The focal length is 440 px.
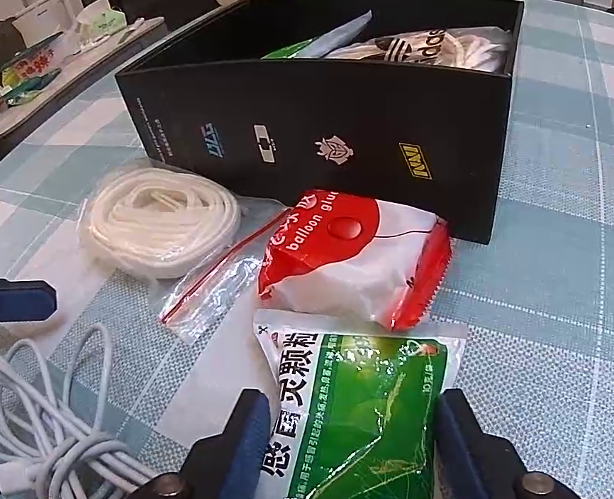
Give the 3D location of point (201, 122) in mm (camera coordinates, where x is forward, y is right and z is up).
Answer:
(188, -48, 58)

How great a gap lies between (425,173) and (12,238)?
26.2 cm

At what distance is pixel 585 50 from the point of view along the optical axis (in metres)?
0.308

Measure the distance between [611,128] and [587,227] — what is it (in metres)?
0.106

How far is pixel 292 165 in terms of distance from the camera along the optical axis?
0.184 meters

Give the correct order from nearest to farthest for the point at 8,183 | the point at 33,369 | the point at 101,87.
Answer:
the point at 33,369 < the point at 8,183 < the point at 101,87

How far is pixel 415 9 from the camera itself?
214 millimetres

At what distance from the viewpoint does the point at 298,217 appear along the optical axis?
6.24 inches

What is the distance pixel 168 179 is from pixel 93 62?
37.41 inches

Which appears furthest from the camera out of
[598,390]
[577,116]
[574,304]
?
[577,116]

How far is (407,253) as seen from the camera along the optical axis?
0.456ft

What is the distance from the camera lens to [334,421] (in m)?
0.115

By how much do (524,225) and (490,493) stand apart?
0.132 m

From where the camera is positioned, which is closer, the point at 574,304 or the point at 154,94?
the point at 574,304

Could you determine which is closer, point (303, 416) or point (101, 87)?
point (303, 416)

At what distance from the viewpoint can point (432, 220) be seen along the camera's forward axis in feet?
0.495

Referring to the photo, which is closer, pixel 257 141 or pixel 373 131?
pixel 373 131

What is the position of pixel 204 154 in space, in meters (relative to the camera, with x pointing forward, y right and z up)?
(0.203, -0.050, 0.046)

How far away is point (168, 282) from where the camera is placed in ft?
0.606

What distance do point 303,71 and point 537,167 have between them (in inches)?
5.09

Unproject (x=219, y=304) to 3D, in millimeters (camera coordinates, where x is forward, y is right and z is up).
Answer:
(170, -35, -21)

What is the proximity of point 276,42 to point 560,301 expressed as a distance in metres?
0.231

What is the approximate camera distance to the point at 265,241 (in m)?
0.186
